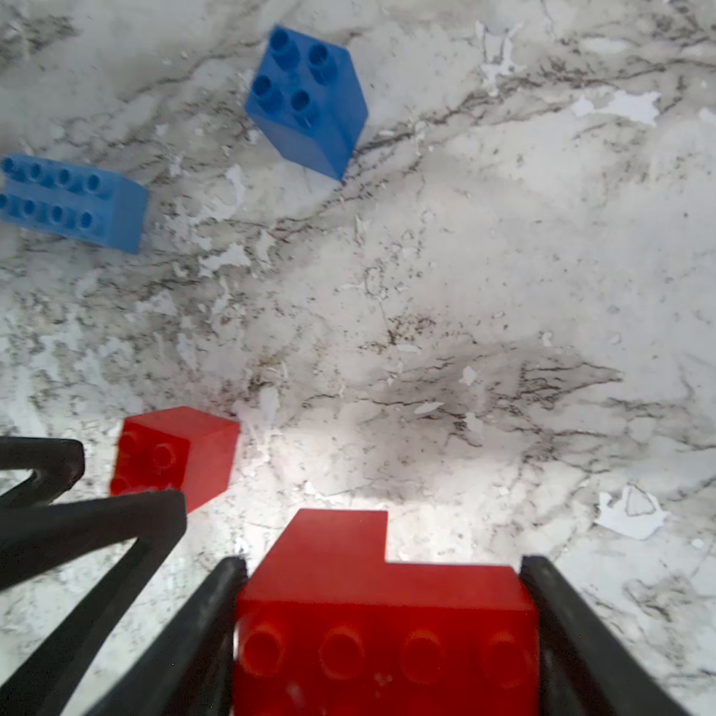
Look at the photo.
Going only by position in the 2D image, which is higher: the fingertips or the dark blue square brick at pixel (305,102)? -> The dark blue square brick at pixel (305,102)
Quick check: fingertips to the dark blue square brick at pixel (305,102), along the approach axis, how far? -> Approximately 10.9 cm
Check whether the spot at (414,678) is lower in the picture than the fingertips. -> Yes
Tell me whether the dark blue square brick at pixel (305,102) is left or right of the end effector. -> Left
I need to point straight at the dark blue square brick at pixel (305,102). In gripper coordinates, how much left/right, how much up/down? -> Left: 2.7 cm; up: 10.0 cm
